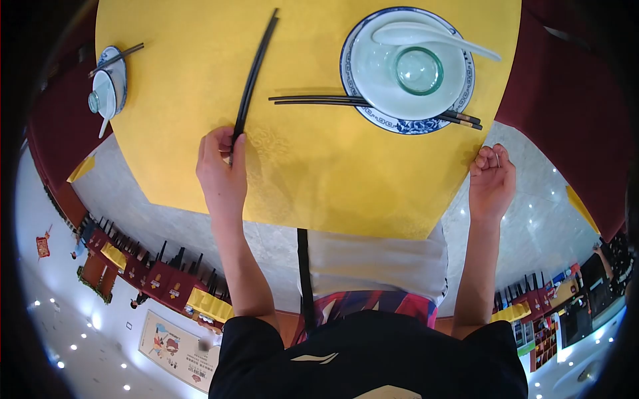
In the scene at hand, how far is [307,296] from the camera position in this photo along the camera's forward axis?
1.557 feet

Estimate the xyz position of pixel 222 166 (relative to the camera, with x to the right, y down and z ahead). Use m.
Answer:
(-0.143, -0.049, 0.241)

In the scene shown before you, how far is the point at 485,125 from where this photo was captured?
0.221m

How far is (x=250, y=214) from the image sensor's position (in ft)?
1.392

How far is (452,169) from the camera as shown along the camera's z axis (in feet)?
0.929

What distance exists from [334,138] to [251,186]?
0.181 meters

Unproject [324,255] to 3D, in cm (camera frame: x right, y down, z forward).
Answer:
(-1.4, 13.0, 50.9)

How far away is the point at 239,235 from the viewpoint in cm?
28.4

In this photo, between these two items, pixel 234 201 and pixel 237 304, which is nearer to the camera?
pixel 234 201

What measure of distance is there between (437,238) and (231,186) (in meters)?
0.511

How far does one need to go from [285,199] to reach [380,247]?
10.36 inches

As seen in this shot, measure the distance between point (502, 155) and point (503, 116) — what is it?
1.386 feet

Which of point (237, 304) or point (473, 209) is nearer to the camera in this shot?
point (473, 209)

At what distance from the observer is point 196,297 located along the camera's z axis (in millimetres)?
2295

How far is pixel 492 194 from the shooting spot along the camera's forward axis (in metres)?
0.237

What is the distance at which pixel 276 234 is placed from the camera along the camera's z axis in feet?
6.219

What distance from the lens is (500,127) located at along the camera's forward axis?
0.846 metres

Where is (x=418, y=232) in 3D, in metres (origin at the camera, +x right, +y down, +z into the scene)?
(0.194, 0.062, 0.415)

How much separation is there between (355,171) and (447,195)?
0.176 m

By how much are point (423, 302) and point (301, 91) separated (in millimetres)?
503
